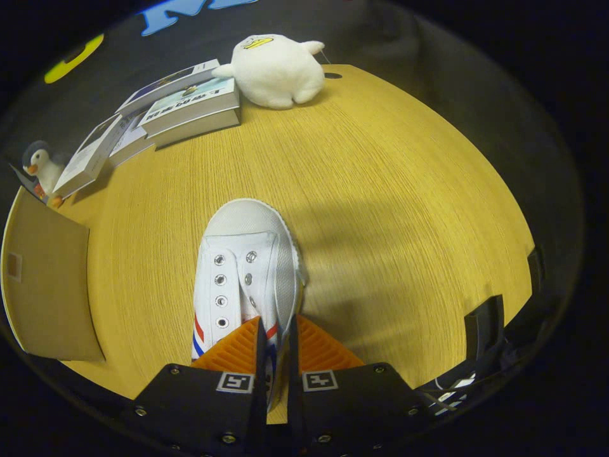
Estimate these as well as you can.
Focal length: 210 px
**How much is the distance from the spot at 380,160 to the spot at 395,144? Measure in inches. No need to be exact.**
Close to 2in.

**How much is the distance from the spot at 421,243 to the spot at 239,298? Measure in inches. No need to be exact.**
Close to 7in.

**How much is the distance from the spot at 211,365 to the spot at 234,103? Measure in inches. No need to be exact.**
Close to 14in.

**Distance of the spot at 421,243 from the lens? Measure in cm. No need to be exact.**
Around 20cm.

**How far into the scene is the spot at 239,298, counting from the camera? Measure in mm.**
Somewhere near 136mm.

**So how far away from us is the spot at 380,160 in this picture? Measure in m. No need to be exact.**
Depth: 0.25m.

